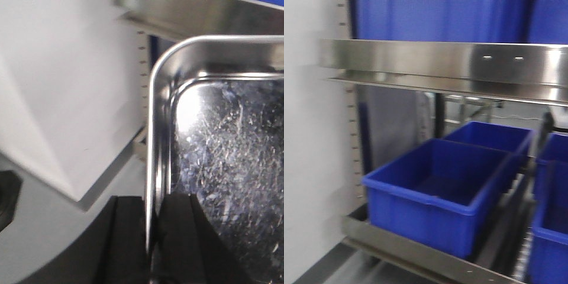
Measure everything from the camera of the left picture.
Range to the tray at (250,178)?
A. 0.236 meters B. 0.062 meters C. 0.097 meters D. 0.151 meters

D.

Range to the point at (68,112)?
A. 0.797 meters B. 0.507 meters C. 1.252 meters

A.

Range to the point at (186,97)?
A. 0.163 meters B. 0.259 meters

A.

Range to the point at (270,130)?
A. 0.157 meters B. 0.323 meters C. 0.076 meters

A.

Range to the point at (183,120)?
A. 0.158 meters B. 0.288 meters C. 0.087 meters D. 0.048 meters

A.

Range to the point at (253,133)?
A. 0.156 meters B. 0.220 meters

A.

